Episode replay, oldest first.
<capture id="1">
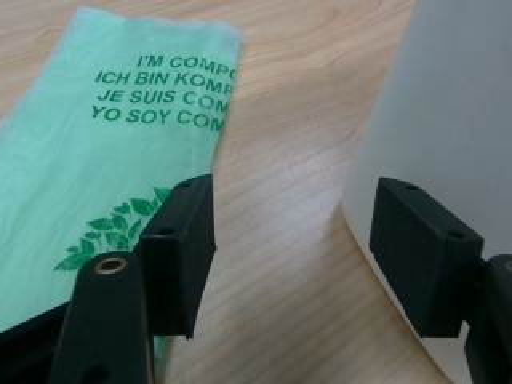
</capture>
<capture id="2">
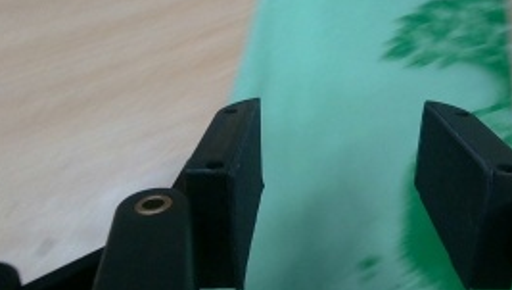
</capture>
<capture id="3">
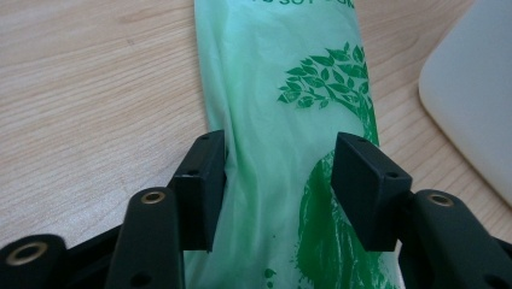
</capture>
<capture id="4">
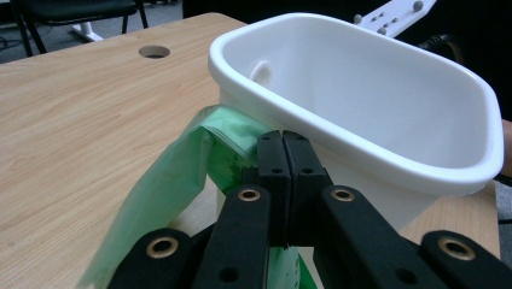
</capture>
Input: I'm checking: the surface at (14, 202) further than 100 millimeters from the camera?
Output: yes
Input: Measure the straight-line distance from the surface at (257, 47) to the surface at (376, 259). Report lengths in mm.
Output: around 131 millimeters
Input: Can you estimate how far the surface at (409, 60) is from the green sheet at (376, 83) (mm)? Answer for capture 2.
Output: around 18 millimeters
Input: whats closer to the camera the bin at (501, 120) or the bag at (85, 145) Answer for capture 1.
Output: the bin
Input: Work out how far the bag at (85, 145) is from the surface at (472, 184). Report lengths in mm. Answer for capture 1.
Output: around 161 millimeters
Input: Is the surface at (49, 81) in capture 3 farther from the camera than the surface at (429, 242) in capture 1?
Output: yes
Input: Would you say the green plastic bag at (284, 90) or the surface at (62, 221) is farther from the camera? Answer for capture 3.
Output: the green plastic bag at (284, 90)
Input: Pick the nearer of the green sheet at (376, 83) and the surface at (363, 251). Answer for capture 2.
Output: the surface at (363, 251)
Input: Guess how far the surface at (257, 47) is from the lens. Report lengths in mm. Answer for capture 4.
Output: around 153 millimeters
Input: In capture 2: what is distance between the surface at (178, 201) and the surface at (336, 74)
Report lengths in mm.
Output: around 96 millimeters
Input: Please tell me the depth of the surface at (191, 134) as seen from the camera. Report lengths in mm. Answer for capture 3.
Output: around 118 millimeters
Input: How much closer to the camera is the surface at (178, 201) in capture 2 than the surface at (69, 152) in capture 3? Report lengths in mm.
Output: 35 millimeters
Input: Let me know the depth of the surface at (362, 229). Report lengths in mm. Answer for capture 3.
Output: around 81 millimeters
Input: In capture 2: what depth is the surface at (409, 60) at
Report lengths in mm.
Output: around 152 millimeters
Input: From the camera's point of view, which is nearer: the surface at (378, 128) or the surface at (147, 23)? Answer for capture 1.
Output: the surface at (378, 128)
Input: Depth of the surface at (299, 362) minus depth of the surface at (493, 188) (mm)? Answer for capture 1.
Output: around 30 millimeters
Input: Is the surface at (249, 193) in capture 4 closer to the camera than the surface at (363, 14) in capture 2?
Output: yes
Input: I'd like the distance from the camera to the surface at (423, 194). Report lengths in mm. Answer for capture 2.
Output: around 107 millimeters
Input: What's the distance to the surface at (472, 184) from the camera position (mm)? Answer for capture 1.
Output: around 84 millimeters
